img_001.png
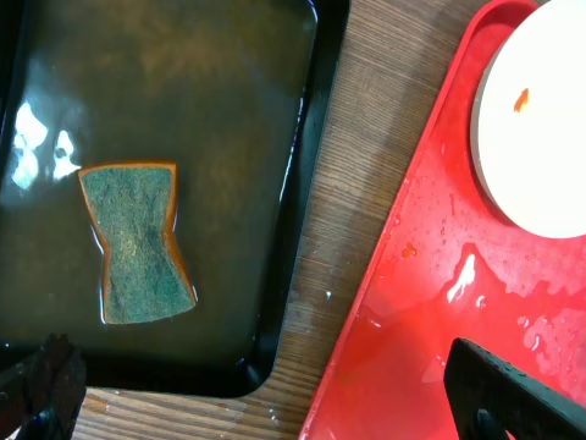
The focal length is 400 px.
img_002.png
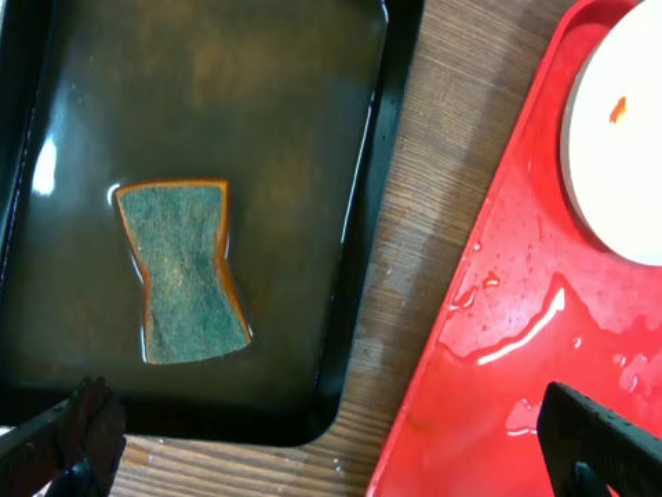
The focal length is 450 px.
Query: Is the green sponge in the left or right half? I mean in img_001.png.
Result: Left
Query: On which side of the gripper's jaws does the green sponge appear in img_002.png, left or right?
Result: Left
